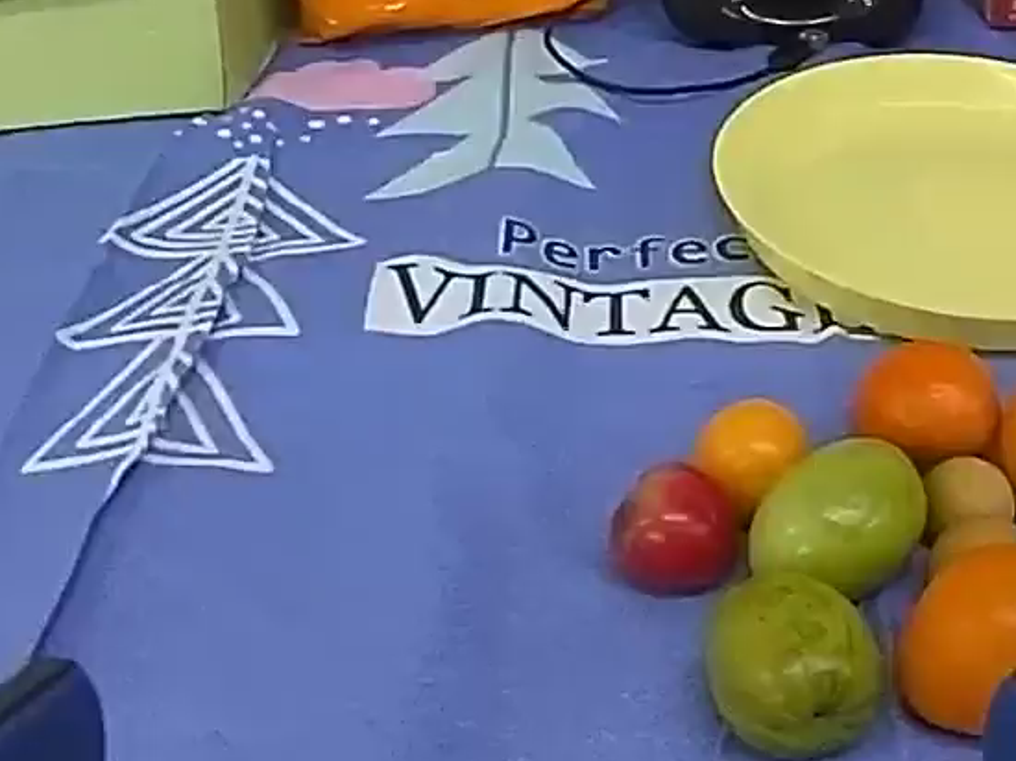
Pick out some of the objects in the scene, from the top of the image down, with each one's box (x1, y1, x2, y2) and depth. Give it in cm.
1. orange fruit: [850, 342, 1001, 469], 35.4 cm
2. orange fruit: [691, 397, 809, 517], 35.4 cm
3. green fruit: [748, 438, 927, 598], 32.2 cm
4. red fruit: [608, 462, 743, 595], 33.3 cm
5. green fruit: [706, 573, 883, 761], 28.1 cm

